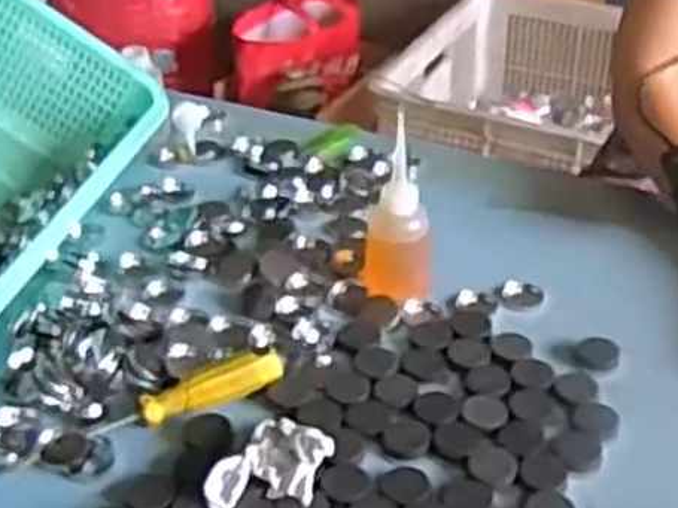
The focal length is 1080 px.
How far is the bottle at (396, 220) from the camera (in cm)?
86.8
